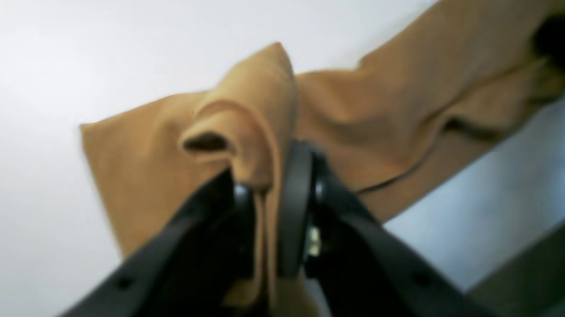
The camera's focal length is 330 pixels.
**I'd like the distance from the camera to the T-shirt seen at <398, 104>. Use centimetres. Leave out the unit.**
22.0

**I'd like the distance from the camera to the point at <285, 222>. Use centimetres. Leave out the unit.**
9.5

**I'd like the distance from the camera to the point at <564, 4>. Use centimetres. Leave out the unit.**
26.4

